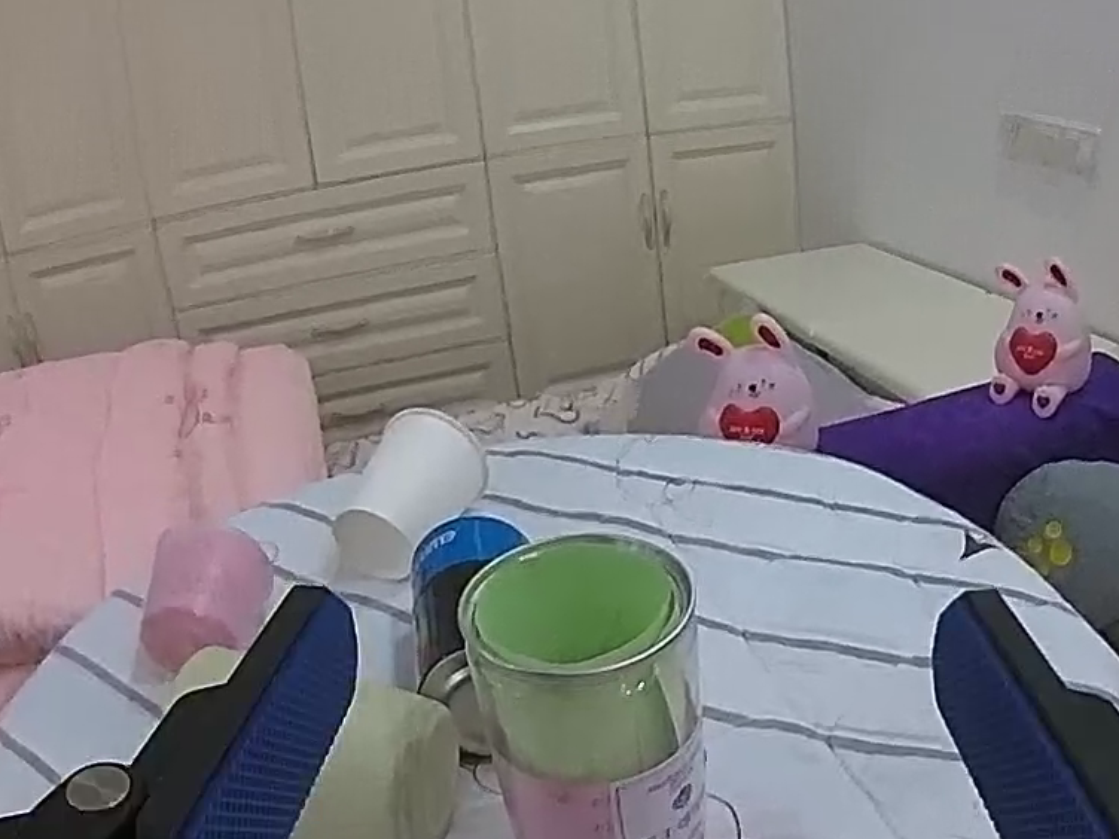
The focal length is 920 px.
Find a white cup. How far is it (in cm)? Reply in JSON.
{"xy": [429, 470], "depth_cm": 51.4}
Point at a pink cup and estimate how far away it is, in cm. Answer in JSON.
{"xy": [213, 577], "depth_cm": 42.2}
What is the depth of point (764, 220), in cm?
232.1
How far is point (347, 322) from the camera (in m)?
2.069
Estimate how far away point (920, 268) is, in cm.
183.2
